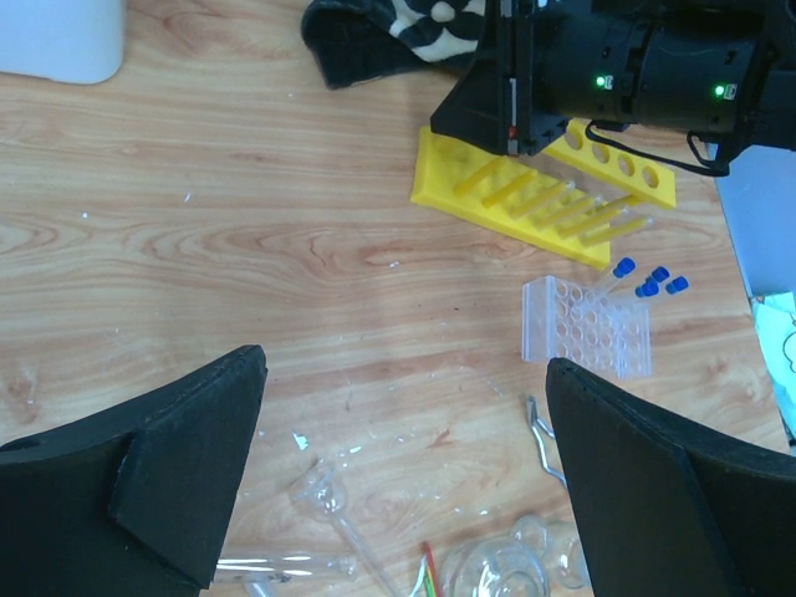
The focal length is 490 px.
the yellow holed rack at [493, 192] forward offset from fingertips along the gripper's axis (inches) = 11
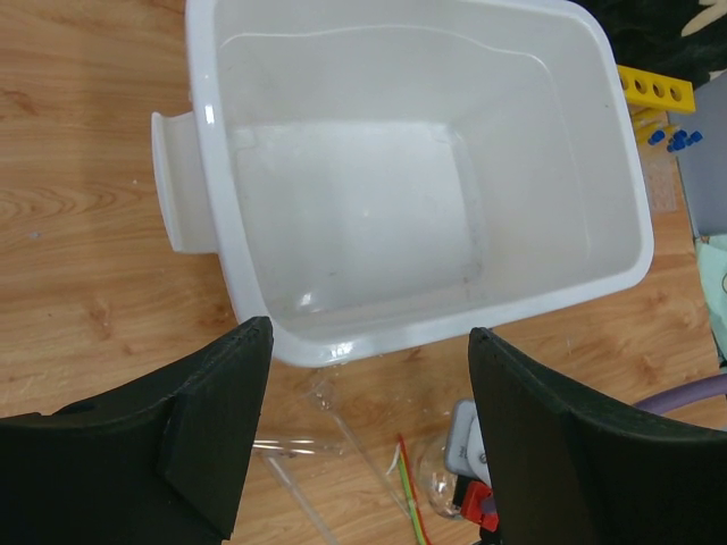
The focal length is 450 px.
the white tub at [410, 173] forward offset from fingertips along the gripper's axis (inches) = 12
